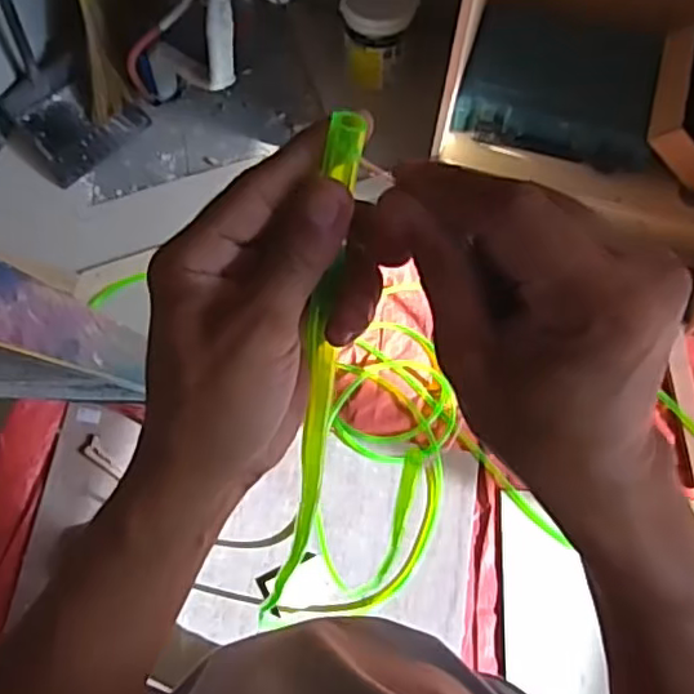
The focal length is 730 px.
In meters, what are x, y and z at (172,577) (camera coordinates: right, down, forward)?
(-0.071, 0.094, 0.287)

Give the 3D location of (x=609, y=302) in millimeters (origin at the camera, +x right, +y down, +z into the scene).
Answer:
(71, -12, 207)

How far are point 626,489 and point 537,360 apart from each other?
6.3 centimetres

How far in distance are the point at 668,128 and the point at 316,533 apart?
1.06 m

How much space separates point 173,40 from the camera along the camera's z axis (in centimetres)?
169.7

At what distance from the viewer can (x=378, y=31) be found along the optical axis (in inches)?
65.65

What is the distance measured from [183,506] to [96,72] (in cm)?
168.4

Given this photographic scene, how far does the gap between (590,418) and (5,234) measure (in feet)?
5.52

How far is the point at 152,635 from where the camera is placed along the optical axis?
0.30 metres

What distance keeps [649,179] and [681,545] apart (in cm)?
145.3

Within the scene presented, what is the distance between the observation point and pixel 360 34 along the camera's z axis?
1.68 m

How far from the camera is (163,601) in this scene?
0.952 feet

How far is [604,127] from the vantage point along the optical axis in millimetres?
1547

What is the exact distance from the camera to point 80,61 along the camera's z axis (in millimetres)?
1696

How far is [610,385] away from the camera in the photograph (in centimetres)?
21.6

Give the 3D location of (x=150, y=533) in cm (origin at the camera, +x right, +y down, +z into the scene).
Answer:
(-7.4, 7.0, 26.3)

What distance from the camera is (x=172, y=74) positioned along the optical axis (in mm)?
1731

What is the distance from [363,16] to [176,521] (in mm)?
1603
